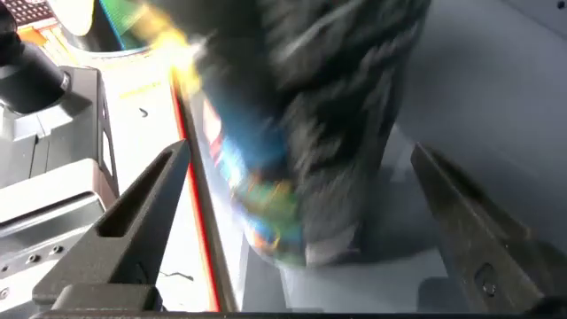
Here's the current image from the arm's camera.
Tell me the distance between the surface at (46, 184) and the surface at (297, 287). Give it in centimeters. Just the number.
33.9
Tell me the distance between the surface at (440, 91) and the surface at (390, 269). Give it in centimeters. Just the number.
14.7
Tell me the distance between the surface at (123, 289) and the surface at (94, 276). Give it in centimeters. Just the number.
0.9
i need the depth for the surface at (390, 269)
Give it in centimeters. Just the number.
15.8
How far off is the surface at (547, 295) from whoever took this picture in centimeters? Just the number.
6.2
